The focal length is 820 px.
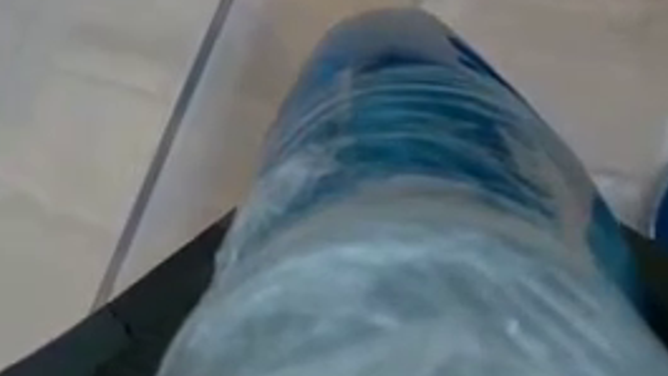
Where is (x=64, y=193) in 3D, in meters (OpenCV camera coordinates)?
(-0.078, 0.001, 0.237)

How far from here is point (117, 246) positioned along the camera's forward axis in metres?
0.232

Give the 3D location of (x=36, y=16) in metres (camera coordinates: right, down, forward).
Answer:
(-0.092, -0.053, 0.247)

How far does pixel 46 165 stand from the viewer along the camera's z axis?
23.9 cm

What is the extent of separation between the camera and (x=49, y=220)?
237 mm

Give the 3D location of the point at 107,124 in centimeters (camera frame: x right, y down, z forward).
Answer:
(-6.6, -1.9, 23.8)

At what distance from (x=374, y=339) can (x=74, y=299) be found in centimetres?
19.5

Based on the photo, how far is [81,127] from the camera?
0.239 m

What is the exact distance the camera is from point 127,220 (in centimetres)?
23.2

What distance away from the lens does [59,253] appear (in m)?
0.235

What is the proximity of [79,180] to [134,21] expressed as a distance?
0.050 metres

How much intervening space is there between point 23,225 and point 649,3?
185 millimetres

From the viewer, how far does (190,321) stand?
0.072 metres

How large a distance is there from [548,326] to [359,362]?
0.043 ft

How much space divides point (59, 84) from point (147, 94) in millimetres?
29

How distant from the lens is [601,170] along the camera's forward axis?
0.212 m

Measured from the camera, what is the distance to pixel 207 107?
233mm
